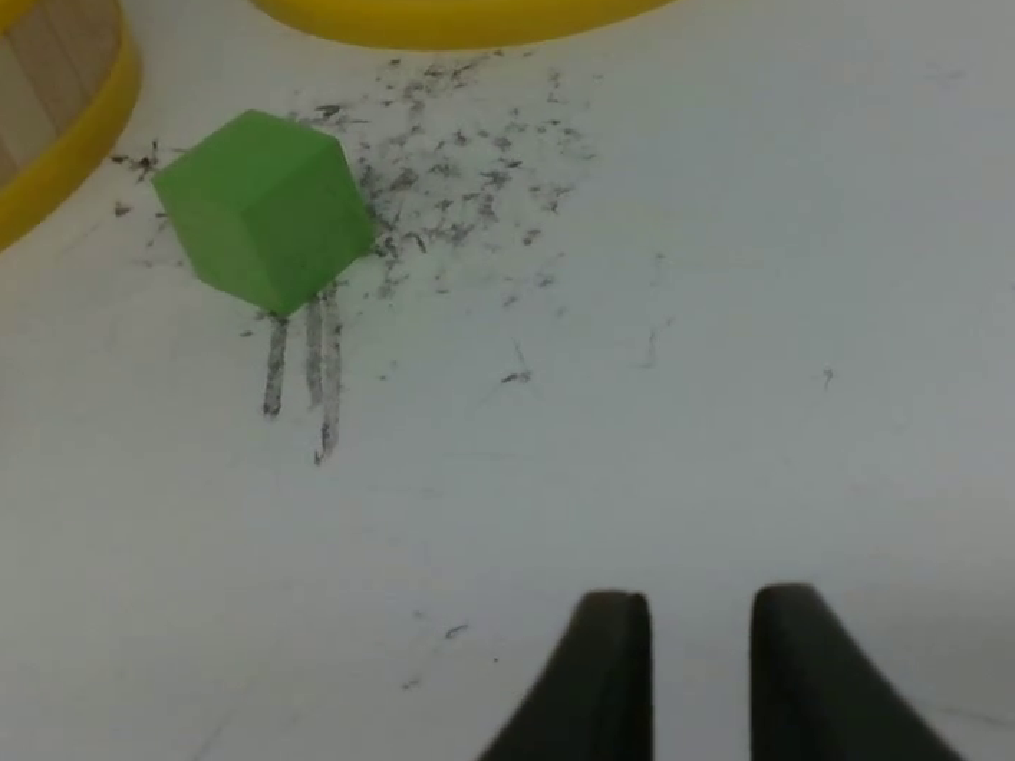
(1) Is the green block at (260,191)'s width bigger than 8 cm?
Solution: No
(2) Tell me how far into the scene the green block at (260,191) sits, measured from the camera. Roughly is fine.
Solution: That's 12 in.
